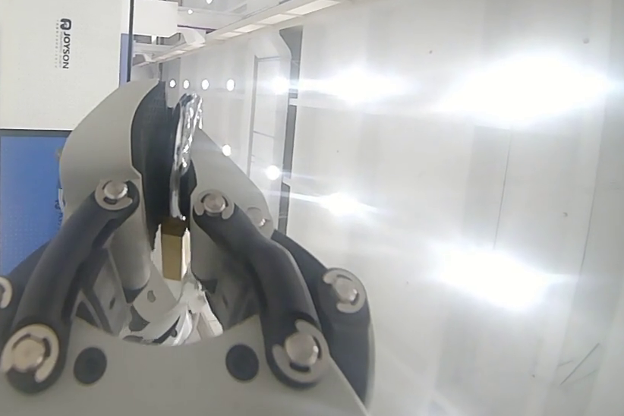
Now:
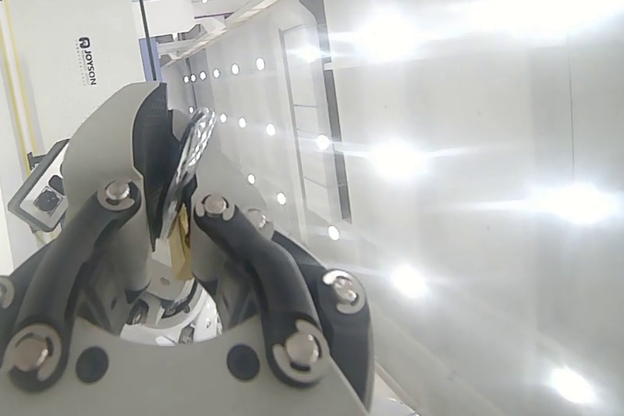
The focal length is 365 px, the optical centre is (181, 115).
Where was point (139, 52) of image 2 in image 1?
[119, 46]
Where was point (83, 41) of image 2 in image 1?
[65, 22]
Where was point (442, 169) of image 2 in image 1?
[377, 220]
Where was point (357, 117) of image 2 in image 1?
[310, 155]
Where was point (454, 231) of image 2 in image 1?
[376, 280]
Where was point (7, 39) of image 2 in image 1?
out of view
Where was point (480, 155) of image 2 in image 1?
[413, 214]
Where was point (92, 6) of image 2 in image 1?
out of view
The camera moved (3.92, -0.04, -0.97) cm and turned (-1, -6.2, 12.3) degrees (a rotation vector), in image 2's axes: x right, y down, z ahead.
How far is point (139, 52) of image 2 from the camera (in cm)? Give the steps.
Match in image 1: (119, 46)
Lens distortion: small
Without the rotation = (119, 46) rotated by (1, 6.2, -12.3) degrees = (145, 51)
Shift in x = 145 - 139 = 6 px, too small to triangulate
Depth by eye: about 299.7 cm
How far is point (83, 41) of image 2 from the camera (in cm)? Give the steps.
Match in image 1: (65, 22)
Lens distortion: small
Without the rotation = (65, 22) rotated by (1, 6.2, -12.3) degrees = (89, 40)
Shift in x = 89 - 83 = 6 px, too small to triangulate
Depth by eye: about 293.7 cm
